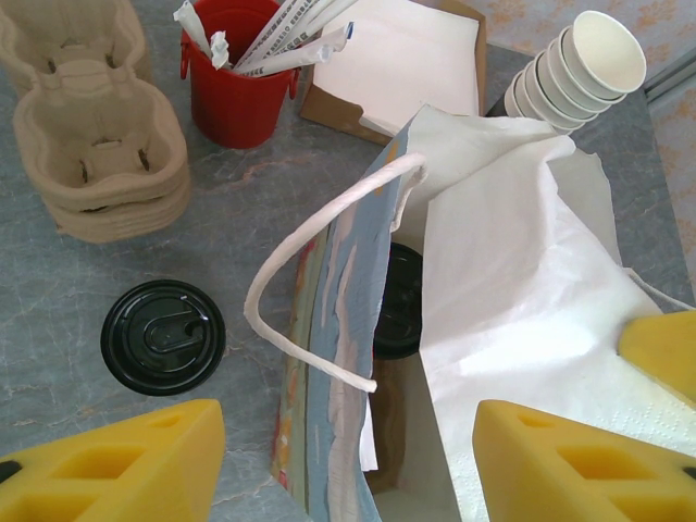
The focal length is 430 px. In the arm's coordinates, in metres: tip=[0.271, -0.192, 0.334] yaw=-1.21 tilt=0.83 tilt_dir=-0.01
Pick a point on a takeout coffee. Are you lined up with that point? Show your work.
Takeout coffee: pixel (400, 300)
Where the gripper would land if it went straight down: (221, 402)
Gap right in the image ≈ 0.112 m
Gap up in the image ≈ 0.073 m
Image right, in the arm's axes = (cos(yaw), sin(yaw)) = (cos(-1.21), sin(-1.21)) = (0.353, -0.936)
Image up, in the arm's axes = (-sin(yaw), cos(yaw)) = (0.936, 0.353)
Move = gap right * image right + gap up * image up = 0.112 * (0.353, -0.936) + 0.073 * (0.936, 0.353) = (0.108, -0.079) m
New position = tip + move = (0.271, -0.192) + (0.108, -0.079) = (0.379, -0.271) m
Distance to move = sqrt(0.108^2 + (-0.079)^2) = 0.134 m
Lined up (within 0.02 m)? 0.134 >= 0.02, so no
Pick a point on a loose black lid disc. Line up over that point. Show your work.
Loose black lid disc: pixel (163, 336)
Where the gripper would land if it went straight down: (221, 402)
Gap right in the image ≈ -0.052 m
Gap up in the image ≈ 0.052 m
Image right, in the arm's axes = (cos(yaw), sin(yaw)) = (cos(-1.21), sin(-1.21)) = (0.353, -0.936)
Image up, in the arm's axes = (-sin(yaw), cos(yaw)) = (0.936, 0.353)
Move = gap right * image right + gap up * image up = -0.052 * (0.353, -0.936) + 0.052 * (0.936, 0.353) = (0.030, 0.067) m
New position = tip + move = (0.271, -0.192) + (0.030, 0.067) = (0.301, -0.125) m
Distance to move = sqrt(0.030^2 + 0.067^2) = 0.073 m
Lined up already (within 0.02 m)? 0.073 >= 0.02, so no
